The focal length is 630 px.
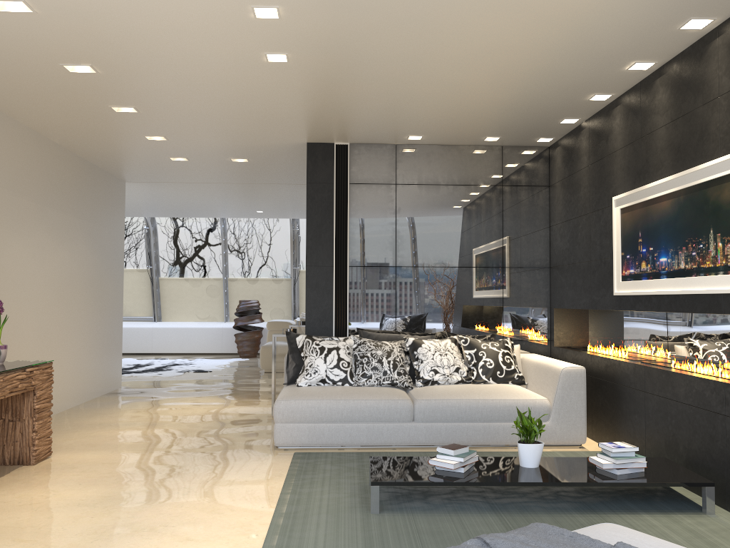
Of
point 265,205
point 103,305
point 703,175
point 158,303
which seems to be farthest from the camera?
point 158,303

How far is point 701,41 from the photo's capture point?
3995mm

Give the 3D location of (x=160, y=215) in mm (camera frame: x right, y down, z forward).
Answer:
(-4085, -1158, 12601)

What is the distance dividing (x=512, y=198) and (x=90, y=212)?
16.4 feet

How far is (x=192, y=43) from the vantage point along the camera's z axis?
4.12 meters

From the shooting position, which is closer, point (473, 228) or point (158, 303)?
point (473, 228)

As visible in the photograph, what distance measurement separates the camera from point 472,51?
166 inches

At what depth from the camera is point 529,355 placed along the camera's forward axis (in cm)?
638

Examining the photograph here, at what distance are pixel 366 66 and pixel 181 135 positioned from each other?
8.84 ft

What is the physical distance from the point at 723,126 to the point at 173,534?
3.88 meters

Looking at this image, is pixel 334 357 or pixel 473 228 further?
pixel 473 228

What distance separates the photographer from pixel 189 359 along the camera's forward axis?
13.0 meters

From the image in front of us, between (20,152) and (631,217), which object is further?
(20,152)

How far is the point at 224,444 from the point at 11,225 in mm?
2836

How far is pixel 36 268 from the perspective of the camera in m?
6.33

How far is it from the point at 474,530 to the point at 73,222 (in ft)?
19.1

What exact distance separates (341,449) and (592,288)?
2.62 m

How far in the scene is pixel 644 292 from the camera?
465 centimetres

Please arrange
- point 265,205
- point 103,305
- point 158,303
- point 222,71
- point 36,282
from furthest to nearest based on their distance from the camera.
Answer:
point 158,303 → point 265,205 → point 103,305 → point 36,282 → point 222,71

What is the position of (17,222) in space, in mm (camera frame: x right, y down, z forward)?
(-3264, -479, 5938)

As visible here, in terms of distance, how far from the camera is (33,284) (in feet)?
20.5

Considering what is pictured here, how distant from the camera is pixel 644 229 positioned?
4.70 metres

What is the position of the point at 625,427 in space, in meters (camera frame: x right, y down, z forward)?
(2.06, 1.21, 4.99)
